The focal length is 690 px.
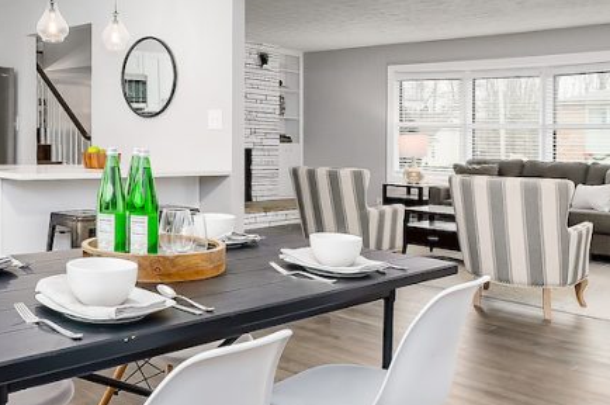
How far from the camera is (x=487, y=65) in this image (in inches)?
352

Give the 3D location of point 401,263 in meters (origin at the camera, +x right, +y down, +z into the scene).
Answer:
(0.24, 0.16, 2.02)

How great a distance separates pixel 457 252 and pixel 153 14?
3.70m

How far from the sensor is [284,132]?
9.97 m

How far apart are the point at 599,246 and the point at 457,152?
2.64 m

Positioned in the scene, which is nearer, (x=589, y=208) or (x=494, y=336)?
(x=494, y=336)

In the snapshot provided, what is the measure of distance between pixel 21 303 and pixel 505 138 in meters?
8.24

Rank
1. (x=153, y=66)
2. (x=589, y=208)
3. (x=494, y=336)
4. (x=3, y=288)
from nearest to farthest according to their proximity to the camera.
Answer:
(x=3, y=288), (x=494, y=336), (x=153, y=66), (x=589, y=208)

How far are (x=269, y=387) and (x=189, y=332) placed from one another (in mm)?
180

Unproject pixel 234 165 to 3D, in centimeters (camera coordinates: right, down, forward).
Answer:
(-49, -25, 467)

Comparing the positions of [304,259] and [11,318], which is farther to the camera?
[304,259]

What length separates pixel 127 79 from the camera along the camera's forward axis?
5.23 m

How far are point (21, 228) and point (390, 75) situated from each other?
657 cm

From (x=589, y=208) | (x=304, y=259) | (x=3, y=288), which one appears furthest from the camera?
(x=589, y=208)

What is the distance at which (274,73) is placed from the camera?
9.60 meters

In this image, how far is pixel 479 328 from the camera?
438 centimetres

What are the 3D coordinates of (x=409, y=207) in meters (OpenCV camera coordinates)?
(1.04, 0.03, 7.85)

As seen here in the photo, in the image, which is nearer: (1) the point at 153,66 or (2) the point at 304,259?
(2) the point at 304,259

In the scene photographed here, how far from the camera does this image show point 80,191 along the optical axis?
13.7 ft

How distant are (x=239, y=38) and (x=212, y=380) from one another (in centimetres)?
386

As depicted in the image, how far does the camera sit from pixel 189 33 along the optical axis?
4.80m

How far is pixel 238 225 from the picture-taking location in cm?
477

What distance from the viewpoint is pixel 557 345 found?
4145 mm
